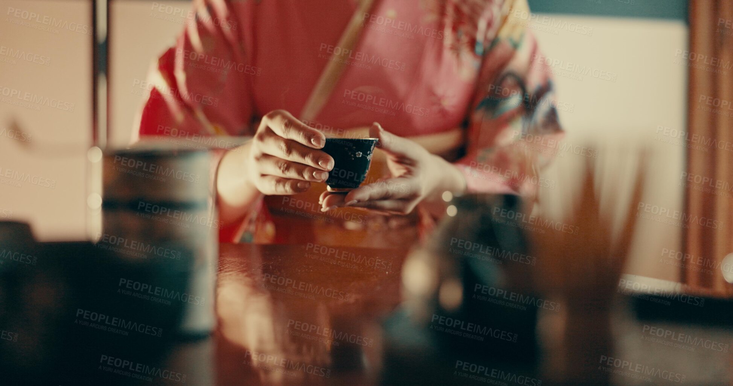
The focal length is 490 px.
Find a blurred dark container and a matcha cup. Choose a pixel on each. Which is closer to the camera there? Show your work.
Blurred dark container: at (165, 225), depth: about 29.5 cm
Matcha cup: at (348, 162), depth: about 52.8 cm
Compare the depths: 29.5 < 52.8
Closer: blurred dark container
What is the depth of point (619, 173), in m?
0.292
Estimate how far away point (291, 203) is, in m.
0.785
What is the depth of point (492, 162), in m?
0.771
